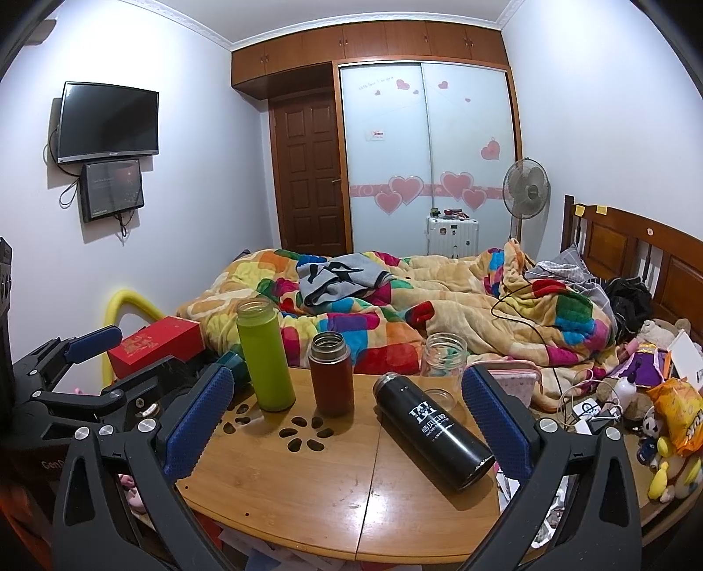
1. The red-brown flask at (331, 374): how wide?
Roughly 5.8cm.
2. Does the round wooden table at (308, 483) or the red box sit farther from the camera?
the red box
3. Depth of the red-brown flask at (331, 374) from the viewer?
Its depth is about 35.7cm.
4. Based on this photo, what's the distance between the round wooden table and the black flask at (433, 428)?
I'd say 17.0cm.
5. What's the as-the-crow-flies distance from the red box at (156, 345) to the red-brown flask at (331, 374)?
About 52.4cm, straight-line.
